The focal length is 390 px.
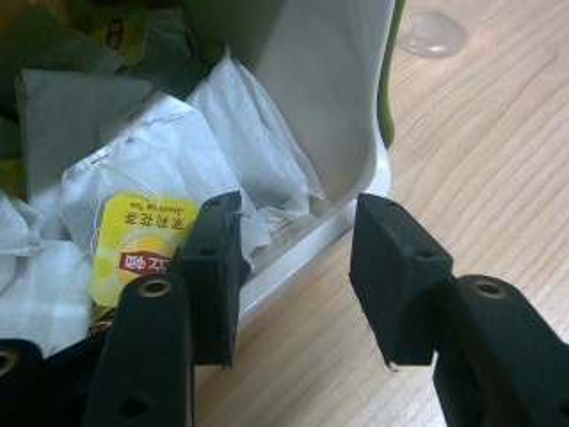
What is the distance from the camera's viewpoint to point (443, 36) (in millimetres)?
250

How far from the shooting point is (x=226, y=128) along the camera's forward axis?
0.420ft

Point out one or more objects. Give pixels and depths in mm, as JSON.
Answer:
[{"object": "yellow tag", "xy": [137, 241], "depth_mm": 105}, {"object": "tea bag", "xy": [153, 178], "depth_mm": 112}]

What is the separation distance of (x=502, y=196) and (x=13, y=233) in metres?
0.202

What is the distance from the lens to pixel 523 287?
0.559 feet

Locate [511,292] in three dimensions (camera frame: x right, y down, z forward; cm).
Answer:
(4.0, 1.4, 7.1)

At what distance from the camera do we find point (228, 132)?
128 millimetres

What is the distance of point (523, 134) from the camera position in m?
0.213

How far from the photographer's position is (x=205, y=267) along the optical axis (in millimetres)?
73

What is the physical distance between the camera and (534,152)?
207 millimetres

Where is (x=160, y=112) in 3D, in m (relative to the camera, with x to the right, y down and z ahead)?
(-0.038, -0.031, 0.117)

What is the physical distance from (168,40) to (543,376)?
0.530ft

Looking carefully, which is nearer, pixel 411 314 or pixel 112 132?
pixel 411 314

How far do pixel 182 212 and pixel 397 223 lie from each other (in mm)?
56

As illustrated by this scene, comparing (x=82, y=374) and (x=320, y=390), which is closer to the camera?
(x=82, y=374)

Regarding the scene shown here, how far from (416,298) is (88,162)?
3.84 inches

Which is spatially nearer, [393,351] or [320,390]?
[393,351]

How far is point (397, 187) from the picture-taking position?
194 millimetres
